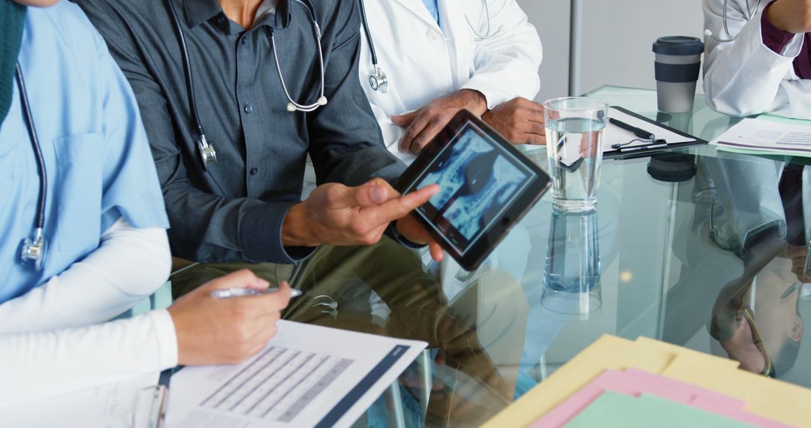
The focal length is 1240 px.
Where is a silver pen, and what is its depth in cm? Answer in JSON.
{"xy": [248, 293], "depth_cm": 148.8}
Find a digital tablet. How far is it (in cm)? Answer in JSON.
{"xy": [473, 188], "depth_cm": 151.7}
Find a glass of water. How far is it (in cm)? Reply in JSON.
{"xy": [575, 150], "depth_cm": 181.7}
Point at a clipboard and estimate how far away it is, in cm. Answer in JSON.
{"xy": [652, 130], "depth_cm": 218.6}
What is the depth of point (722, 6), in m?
2.453
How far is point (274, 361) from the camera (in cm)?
141.0
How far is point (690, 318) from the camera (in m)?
1.493
